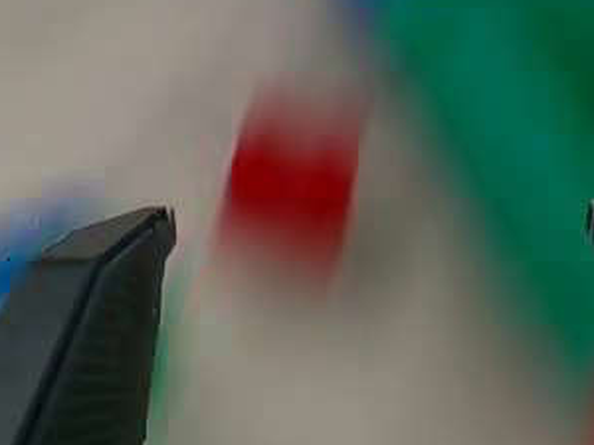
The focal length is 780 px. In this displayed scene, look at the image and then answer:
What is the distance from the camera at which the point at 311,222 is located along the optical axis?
0.207 meters

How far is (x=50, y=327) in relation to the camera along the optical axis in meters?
0.069

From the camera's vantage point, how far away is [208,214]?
0.704 ft

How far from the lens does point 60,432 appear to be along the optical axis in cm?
6.5

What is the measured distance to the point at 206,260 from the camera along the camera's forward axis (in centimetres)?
20.7

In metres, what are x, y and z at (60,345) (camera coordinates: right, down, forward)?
(-0.020, 0.010, 0.068)

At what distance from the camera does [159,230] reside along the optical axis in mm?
95

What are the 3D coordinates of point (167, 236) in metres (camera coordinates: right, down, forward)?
(-0.016, 0.002, 0.098)

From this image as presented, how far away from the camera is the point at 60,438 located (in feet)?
0.213

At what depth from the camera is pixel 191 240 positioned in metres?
0.210

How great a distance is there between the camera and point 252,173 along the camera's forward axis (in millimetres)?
211
